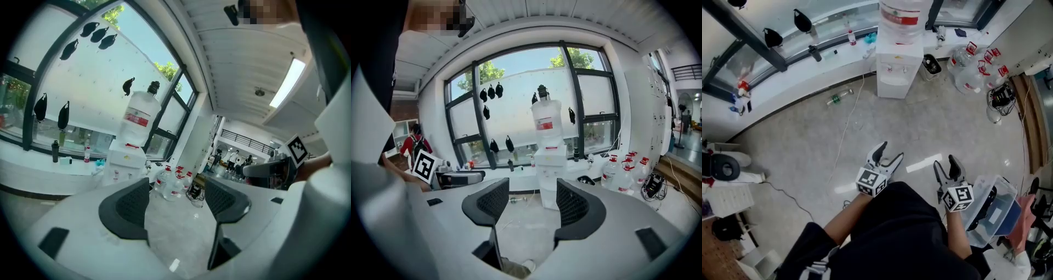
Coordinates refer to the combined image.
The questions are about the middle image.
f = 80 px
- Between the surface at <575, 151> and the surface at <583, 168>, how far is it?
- ~30.9 centimeters
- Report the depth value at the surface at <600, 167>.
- ~107.8 centimeters
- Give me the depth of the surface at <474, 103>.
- ~125.7 centimeters
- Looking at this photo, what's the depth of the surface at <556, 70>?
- ~111.7 centimeters
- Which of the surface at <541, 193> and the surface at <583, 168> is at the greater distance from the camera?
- The surface at <583, 168>
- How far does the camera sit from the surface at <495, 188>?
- ~6.7 centimeters
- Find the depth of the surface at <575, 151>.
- ~126.6 centimeters
